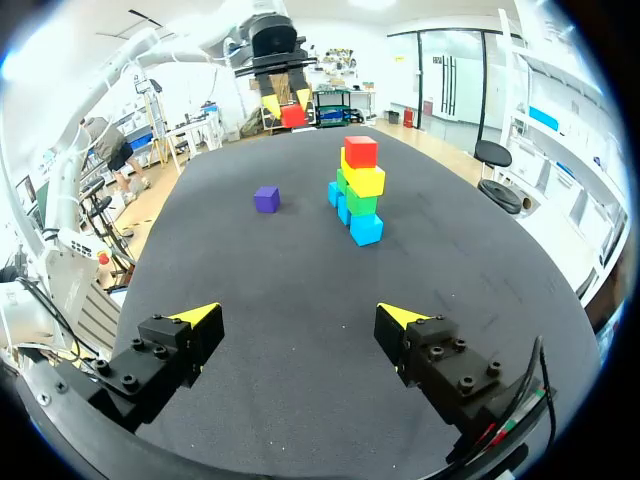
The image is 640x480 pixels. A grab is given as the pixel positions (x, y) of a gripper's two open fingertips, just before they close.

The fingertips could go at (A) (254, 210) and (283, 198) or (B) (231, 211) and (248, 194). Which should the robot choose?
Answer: A

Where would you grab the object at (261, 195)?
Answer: [[249, 201], [290, 206]]

